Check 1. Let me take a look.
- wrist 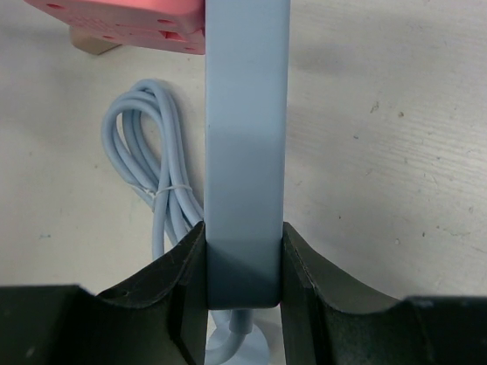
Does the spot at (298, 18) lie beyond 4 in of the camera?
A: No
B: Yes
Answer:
B
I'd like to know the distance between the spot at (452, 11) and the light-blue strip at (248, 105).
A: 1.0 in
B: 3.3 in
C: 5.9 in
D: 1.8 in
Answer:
C
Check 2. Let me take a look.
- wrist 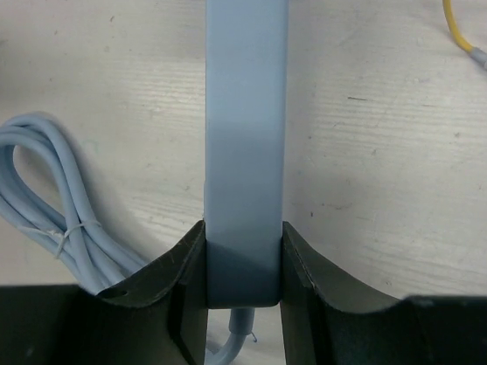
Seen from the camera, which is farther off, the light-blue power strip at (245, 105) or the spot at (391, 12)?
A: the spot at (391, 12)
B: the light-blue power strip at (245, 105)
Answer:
A
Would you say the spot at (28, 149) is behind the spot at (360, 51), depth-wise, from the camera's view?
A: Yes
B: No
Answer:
A
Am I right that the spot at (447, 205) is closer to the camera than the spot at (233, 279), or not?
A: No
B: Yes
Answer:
A
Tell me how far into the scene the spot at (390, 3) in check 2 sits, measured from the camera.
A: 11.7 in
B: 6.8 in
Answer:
B
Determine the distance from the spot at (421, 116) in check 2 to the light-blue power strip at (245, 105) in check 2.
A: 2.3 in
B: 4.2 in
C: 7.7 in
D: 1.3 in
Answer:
B
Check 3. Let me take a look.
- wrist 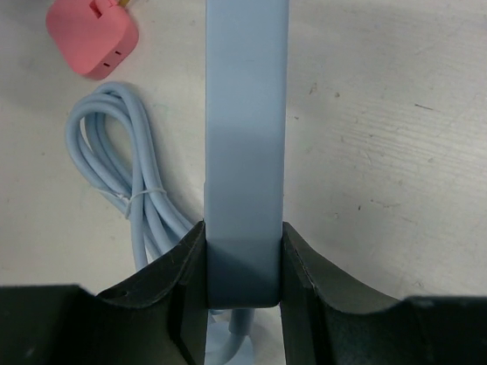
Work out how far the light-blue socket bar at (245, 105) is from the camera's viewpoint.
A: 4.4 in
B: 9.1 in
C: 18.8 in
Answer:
A
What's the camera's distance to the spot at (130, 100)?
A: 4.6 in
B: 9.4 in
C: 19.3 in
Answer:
B
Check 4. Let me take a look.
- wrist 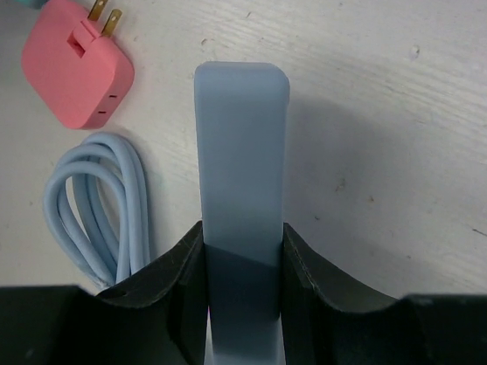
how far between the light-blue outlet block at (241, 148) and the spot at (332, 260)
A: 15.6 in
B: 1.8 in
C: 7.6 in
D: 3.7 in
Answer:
D
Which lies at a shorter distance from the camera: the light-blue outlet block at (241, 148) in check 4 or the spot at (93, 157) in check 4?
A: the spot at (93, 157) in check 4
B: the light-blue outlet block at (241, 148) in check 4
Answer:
B
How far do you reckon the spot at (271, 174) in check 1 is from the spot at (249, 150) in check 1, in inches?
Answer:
0.4 in
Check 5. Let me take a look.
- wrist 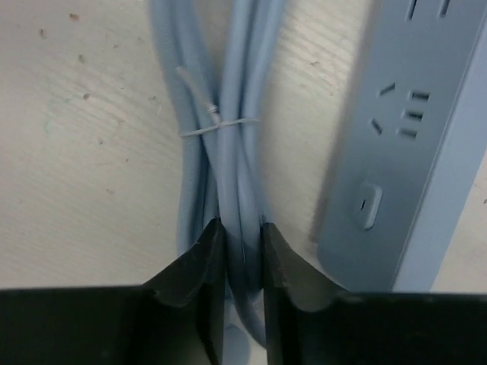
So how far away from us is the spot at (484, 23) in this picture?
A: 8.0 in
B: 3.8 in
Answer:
B
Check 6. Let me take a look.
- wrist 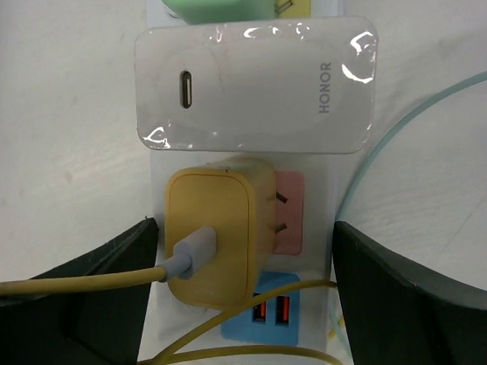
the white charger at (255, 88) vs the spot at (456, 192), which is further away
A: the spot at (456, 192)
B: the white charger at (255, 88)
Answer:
A
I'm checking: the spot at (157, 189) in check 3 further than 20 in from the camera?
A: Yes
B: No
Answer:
B
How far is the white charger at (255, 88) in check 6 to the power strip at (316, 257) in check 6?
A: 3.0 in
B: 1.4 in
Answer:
A
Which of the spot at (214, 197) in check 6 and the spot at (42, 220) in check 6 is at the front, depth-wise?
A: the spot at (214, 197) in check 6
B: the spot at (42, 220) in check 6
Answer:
A
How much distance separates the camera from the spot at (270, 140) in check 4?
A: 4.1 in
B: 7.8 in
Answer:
A
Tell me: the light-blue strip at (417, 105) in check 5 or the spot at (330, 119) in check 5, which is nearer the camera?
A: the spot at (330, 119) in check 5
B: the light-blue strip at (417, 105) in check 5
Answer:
B
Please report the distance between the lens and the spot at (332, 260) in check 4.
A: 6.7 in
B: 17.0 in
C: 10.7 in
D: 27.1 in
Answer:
A
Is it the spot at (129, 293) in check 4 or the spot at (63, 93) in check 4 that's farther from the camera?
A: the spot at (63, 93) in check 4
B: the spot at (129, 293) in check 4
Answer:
A
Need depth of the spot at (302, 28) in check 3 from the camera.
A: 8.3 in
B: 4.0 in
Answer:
A
